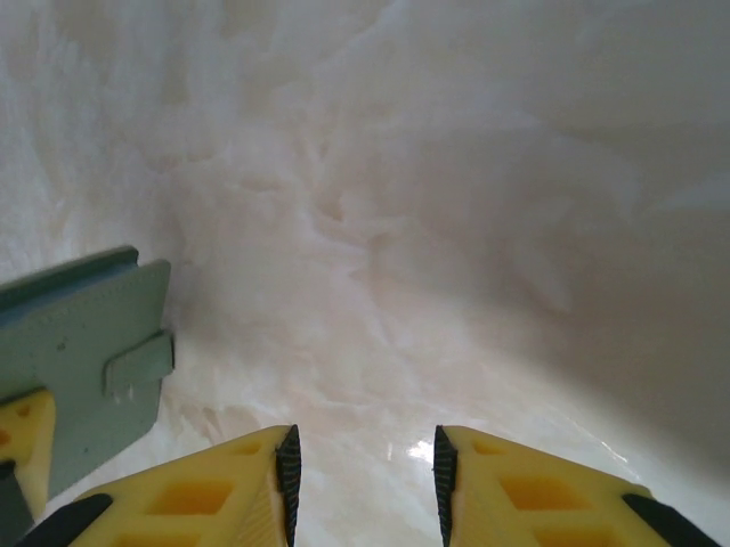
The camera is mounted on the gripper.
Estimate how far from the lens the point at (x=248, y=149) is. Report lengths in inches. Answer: 6.4 inches
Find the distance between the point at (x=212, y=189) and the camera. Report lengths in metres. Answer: 0.179 metres
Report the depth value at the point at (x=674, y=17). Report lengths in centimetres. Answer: 8.5 centimetres
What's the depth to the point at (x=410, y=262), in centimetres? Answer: 12.7 centimetres
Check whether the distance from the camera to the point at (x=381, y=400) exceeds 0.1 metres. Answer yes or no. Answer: yes
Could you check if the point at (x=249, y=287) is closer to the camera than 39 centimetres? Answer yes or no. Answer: yes
